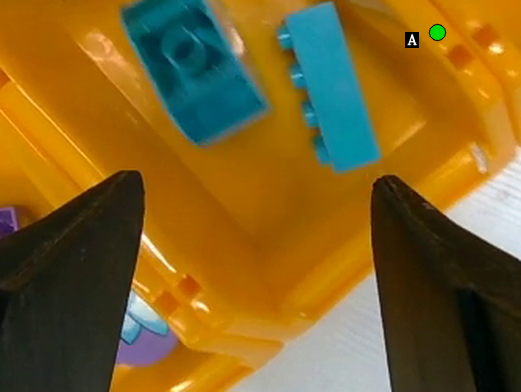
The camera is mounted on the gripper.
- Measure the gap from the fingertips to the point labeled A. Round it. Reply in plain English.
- 8 centimetres away.
